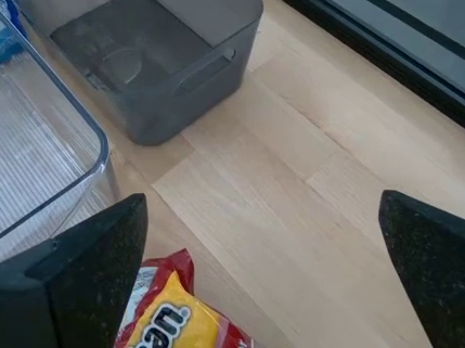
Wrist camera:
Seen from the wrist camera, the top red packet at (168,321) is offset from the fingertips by 43 millimeters left.
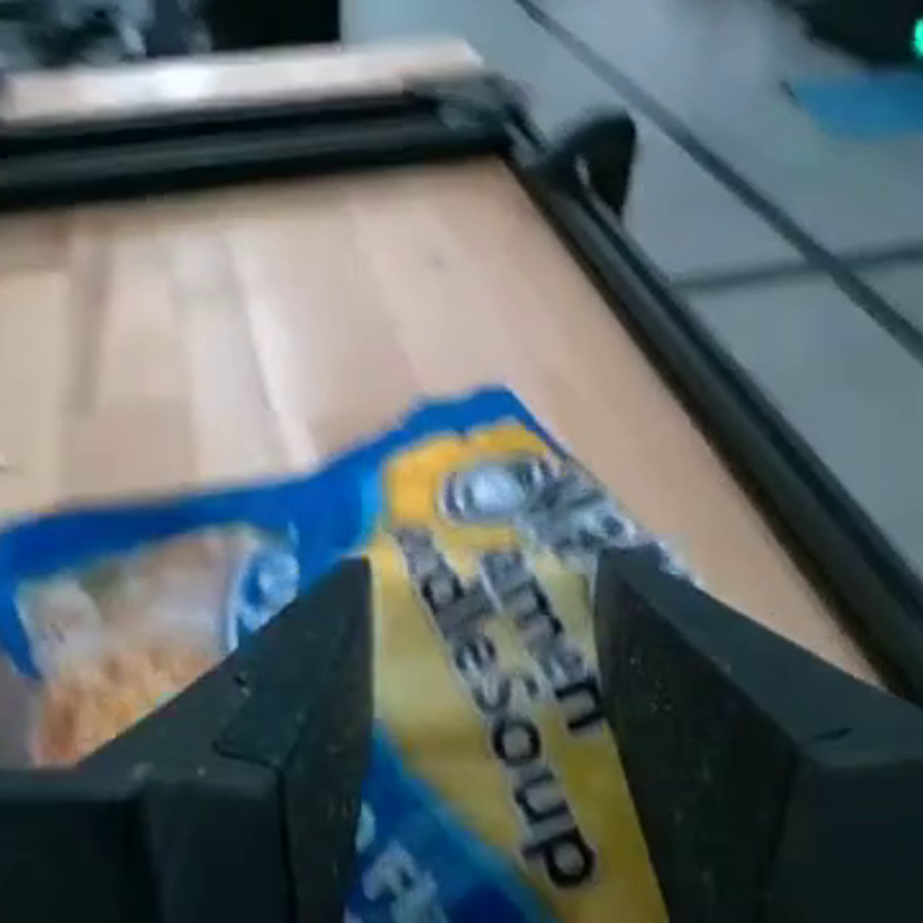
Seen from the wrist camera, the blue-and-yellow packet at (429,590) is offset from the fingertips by 6 millimeters left.
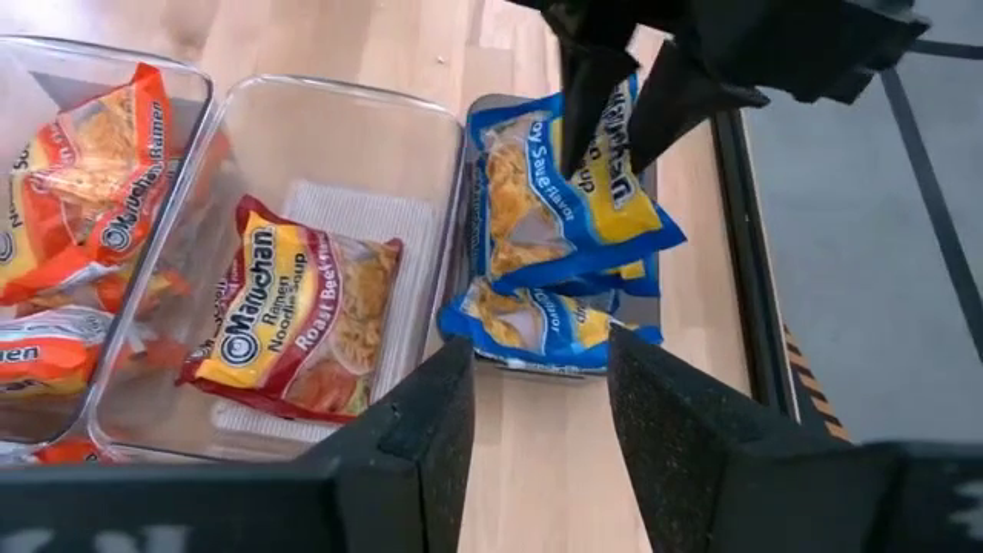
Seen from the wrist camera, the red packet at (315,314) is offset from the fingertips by 123 millimeters left.
